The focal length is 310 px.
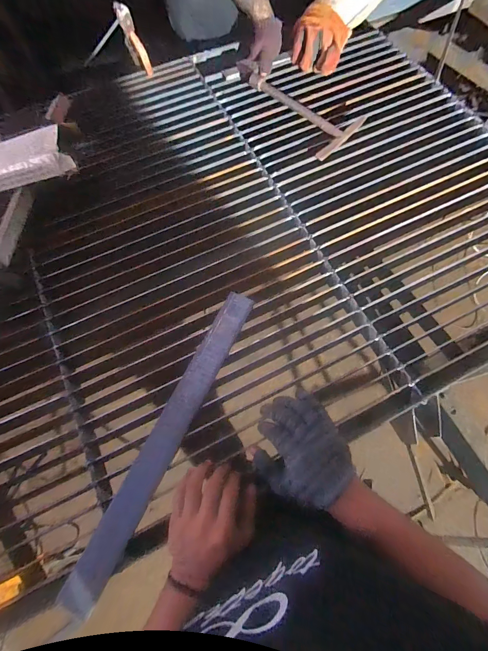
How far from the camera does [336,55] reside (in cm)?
75.6

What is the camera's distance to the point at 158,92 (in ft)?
2.444

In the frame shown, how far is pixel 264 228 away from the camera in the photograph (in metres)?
0.618

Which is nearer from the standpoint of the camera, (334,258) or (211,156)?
(334,258)

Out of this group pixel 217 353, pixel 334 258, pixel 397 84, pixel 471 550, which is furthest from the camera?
pixel 471 550

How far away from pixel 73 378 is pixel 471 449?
2.914 feet

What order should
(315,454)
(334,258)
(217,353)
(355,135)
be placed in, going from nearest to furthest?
(315,454) → (217,353) → (334,258) → (355,135)

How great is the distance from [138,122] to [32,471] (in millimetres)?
705

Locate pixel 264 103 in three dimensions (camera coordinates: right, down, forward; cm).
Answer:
(4.7, -51.8, 72.8)

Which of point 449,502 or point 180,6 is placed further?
point 449,502

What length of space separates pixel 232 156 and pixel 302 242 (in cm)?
26.1

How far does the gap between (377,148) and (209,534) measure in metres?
0.793

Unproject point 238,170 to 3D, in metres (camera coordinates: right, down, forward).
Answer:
(-0.011, -0.329, 0.663)

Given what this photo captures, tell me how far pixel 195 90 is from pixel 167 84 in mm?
72

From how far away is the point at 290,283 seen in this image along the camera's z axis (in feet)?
1.891

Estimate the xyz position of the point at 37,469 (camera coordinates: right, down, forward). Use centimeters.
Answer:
(-30.1, 21.1, 45.5)

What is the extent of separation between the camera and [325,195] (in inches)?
24.90

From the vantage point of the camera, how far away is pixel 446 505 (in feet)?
4.754

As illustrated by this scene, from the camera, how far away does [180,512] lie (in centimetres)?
39.0

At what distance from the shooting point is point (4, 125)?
732 millimetres

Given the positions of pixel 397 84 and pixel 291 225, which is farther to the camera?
pixel 397 84

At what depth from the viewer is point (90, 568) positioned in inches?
15.64

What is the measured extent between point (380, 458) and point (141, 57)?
1.653 m
